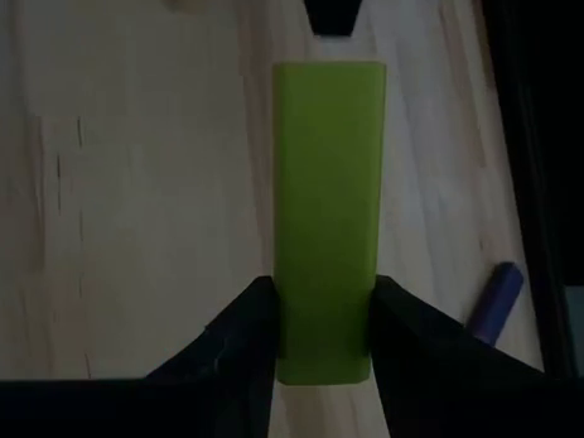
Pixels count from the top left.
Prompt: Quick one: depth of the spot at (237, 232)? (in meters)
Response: 0.232 meters

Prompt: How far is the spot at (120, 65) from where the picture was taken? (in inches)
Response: 8.3 inches

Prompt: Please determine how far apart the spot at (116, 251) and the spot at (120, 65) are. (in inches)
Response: 3.8 inches

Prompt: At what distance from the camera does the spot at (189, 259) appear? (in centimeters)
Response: 21.5 centimeters

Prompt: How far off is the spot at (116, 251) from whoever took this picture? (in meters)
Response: 0.197 meters

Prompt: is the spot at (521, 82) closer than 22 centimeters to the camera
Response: no

